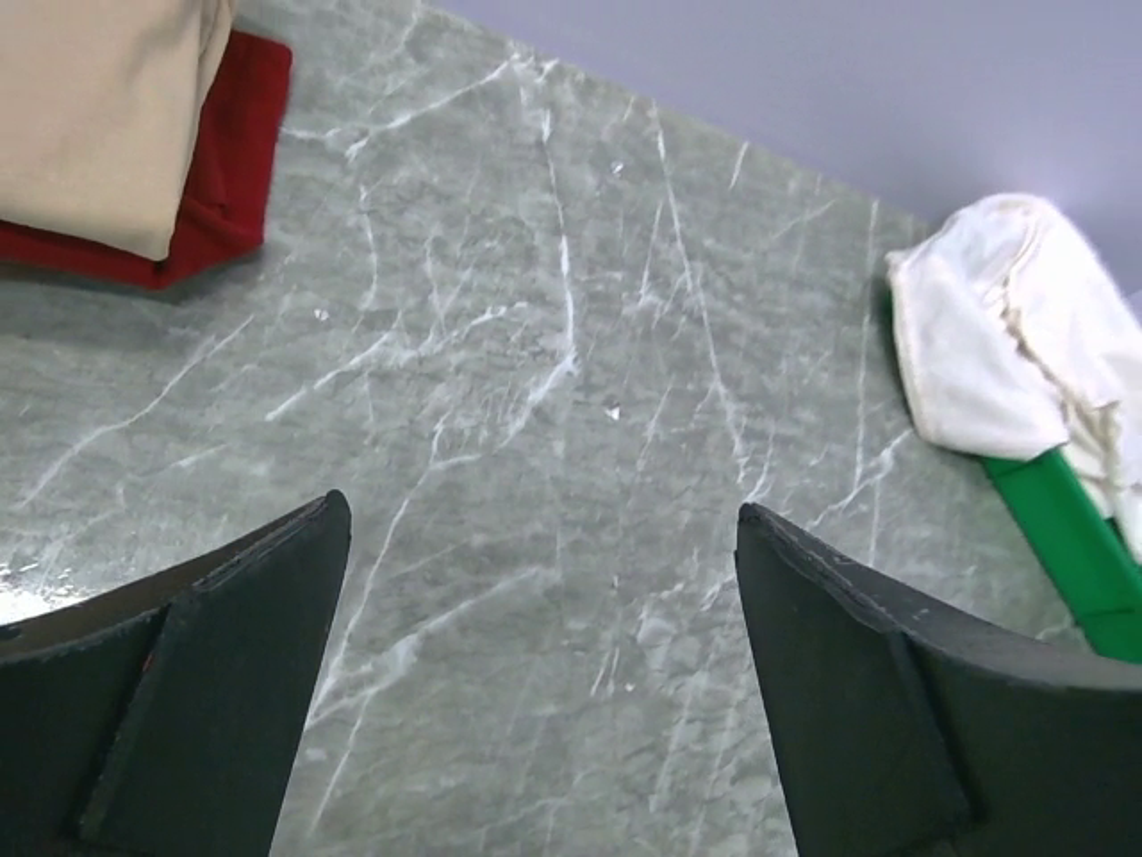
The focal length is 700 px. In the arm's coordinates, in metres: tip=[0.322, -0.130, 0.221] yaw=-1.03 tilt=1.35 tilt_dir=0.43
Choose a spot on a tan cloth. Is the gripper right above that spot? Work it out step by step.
Tan cloth: pixel (104, 79)
Spot straight below the gripper: (357, 647)
Offset right in the image ≈ -0.143 m
Offset up in the image ≈ 0.195 m
Image right, in the arm's axes = (cos(yaw), sin(yaw)) = (cos(-1.03), sin(-1.03)) = (0.515, -0.857)
Image up, in the arm's axes = (-sin(yaw), cos(yaw)) = (0.857, 0.515)
Move = offset right × image right + offset up × image up = -0.143 × (0.515, -0.857) + 0.195 × (0.857, 0.515) = (0.093, 0.223) m
Target = tip + move = (0.322, -0.130) + (0.093, 0.223) = (0.415, 0.093) m
Length of the move = √(0.093² + 0.223²) = 0.242 m
Lined up (within 0.02 m)? 0.242 ≥ 0.02, so no
